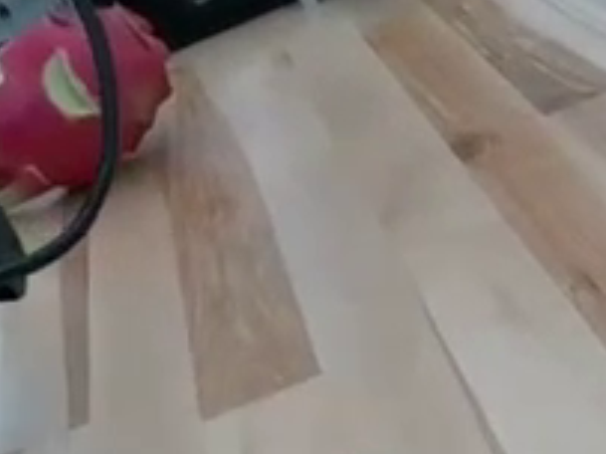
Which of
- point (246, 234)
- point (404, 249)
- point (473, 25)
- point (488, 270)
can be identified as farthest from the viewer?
point (473, 25)

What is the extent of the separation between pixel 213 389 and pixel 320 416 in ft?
0.17

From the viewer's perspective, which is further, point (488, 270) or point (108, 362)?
point (108, 362)

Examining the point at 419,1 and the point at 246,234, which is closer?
the point at 246,234

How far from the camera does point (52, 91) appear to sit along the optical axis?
1.667 ft

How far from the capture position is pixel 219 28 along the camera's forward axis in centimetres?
70.4

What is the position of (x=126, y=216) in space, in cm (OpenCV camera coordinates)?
(-9.1, -0.4, 50.5)

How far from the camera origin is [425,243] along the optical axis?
39.1cm

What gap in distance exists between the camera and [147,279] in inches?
17.44

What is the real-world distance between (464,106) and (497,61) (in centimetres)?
4.4

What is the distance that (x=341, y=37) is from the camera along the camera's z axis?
0.62m

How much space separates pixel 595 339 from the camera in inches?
12.24

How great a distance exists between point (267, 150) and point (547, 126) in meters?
0.15

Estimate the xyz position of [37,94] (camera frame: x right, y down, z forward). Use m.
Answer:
(-0.137, -0.067, 0.509)

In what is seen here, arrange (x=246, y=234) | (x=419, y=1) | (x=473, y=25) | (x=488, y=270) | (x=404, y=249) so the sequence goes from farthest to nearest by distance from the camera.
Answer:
(x=419, y=1), (x=473, y=25), (x=246, y=234), (x=404, y=249), (x=488, y=270)

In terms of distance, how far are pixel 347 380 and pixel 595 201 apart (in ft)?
0.40

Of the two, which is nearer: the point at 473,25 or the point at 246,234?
the point at 246,234

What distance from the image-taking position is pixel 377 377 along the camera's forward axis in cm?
33.0

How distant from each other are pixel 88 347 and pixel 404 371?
0.15 meters

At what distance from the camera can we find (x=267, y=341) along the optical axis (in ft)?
1.22

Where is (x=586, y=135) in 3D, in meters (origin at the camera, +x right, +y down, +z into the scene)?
(0.120, -0.037, 0.418)

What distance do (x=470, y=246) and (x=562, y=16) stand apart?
0.20m

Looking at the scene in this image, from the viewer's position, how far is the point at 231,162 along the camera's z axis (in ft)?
1.69
